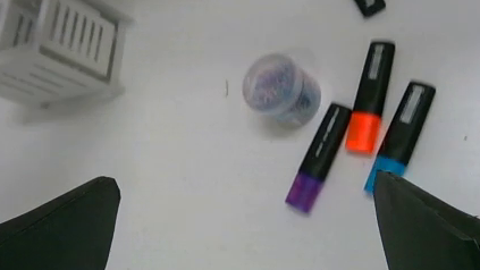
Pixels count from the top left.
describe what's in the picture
Three black markers with purple, orange and blue ends lie on a white surface near a small clear round container and a pale slotted container, with part of another dark object at the top edge and two dark gripper fingers at the bottom.
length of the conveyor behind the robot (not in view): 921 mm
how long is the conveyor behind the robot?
The conveyor is 921 mm long.
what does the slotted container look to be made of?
Plastic, by the look of it
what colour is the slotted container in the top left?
White or light grey
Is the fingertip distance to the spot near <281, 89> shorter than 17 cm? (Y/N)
N.
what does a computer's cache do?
It keeps frequently used data close at hand so it can be accessed faster.
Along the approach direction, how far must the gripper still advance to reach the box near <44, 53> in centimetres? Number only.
30.1
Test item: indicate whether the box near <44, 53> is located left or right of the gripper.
left
